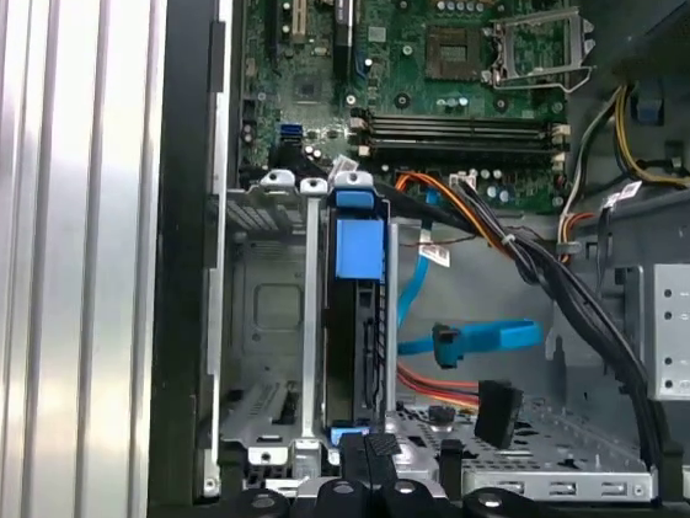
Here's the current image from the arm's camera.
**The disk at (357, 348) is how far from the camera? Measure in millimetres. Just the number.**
221

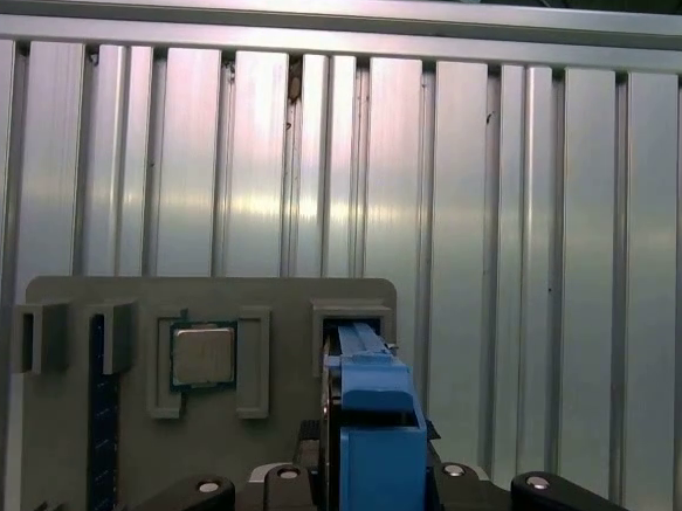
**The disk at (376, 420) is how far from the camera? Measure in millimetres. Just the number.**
114

